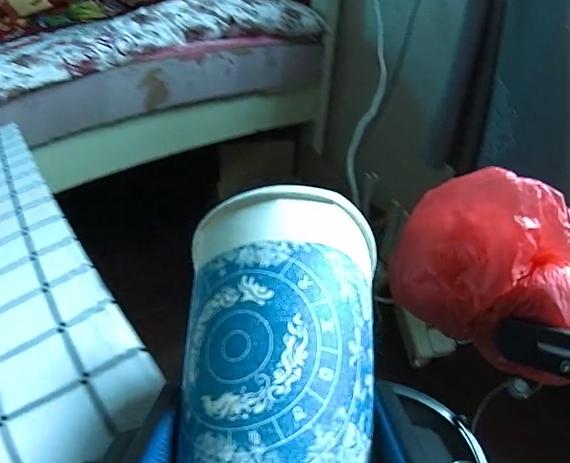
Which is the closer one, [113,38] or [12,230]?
[12,230]

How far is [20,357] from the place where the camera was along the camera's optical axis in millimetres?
162

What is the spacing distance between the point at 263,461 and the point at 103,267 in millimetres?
917

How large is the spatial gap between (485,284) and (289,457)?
0.353ft

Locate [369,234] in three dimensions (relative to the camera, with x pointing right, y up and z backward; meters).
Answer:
(0.026, -0.001, -0.124)

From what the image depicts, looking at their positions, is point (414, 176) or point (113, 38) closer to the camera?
point (113, 38)

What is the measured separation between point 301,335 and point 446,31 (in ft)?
2.678

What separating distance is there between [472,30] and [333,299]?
0.600 metres

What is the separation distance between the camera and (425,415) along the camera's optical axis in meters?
0.374

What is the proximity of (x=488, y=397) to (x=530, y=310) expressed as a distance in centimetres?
62.6

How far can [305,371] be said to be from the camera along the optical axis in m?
0.087

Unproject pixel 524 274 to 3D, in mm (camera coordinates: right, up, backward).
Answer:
(94, -14, -140)

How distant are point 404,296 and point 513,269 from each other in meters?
0.050

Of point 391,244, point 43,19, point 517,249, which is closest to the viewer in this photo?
point 517,249

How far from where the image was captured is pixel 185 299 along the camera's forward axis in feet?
2.687

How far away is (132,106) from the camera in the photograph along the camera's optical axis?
674 mm

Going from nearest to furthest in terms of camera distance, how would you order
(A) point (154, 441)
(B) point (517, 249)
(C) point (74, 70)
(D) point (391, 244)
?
(A) point (154, 441) → (B) point (517, 249) → (C) point (74, 70) → (D) point (391, 244)

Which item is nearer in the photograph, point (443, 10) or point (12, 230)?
point (12, 230)

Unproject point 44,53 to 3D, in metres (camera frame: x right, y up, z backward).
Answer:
(-0.394, 0.316, -0.557)

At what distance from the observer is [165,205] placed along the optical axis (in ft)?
3.678

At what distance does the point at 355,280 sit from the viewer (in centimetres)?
10.9

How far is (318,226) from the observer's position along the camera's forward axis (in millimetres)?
110

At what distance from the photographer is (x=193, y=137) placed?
0.809 m
